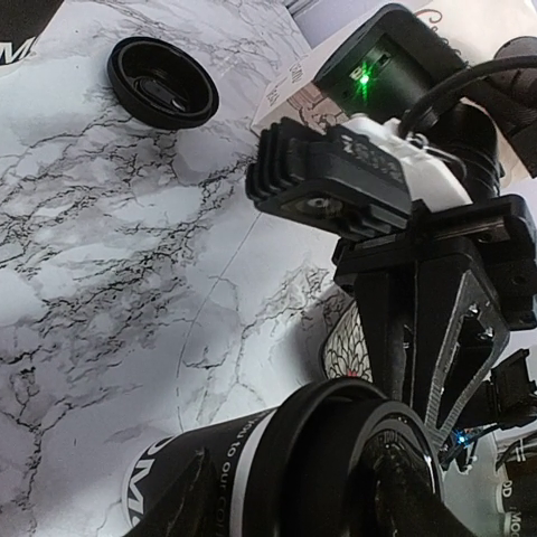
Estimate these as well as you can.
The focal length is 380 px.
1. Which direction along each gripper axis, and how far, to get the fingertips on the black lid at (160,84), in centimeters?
The gripper should go 10.1 centimeters to the left, 11.5 centimeters up and 22.2 centimeters forward.
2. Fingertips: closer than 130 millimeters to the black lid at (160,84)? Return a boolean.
False
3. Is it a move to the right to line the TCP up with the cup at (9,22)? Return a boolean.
False
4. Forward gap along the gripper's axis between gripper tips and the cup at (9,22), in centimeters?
9.5 centimeters along the approach axis.
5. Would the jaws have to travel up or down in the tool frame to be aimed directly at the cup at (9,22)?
In the gripper frame, the vertical direction toward the cup at (9,22) is up.
